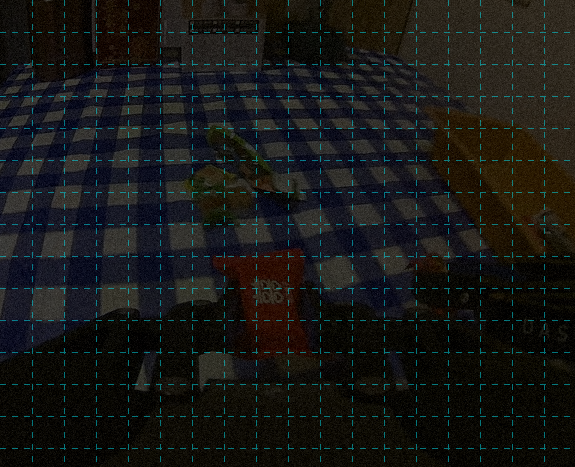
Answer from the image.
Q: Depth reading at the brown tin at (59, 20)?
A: It's 35.2 cm away.
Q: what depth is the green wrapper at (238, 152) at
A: Somewhere near 31.8 cm.
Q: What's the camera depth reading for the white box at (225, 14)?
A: I'd say 43.1 cm.
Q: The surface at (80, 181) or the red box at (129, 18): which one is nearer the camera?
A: The nearer one is the surface at (80, 181).
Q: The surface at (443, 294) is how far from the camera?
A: Estimated at 16.0 cm.
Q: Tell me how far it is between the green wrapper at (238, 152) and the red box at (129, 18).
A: 33.2 cm
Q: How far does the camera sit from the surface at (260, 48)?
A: I'd say 48.8 cm.
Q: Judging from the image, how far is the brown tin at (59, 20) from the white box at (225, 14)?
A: Just about 26.2 cm.
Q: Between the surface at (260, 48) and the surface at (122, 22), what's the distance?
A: Roughly 22.9 cm in a straight line.
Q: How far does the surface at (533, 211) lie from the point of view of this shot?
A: The surface at (533, 211) sits about 37.9 cm away.
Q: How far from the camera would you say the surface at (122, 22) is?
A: Close to 41.0 cm.
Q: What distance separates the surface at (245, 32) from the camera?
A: Looks like 46.1 cm.
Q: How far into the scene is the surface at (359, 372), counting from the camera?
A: It's roughly 6.8 cm from the lens.
